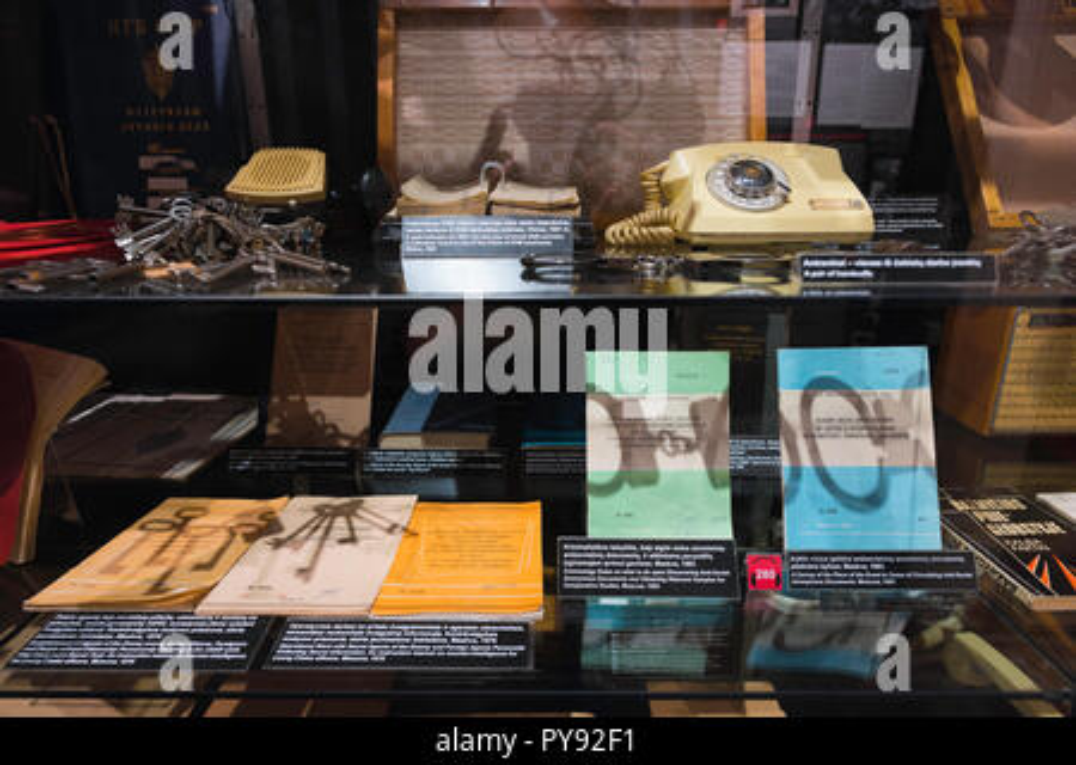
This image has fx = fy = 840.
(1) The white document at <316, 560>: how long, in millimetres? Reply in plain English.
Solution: 211mm, roughly.
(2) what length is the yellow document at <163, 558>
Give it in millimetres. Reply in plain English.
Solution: Around 244mm, longest side.
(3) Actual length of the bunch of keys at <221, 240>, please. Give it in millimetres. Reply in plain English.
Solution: around 207mm
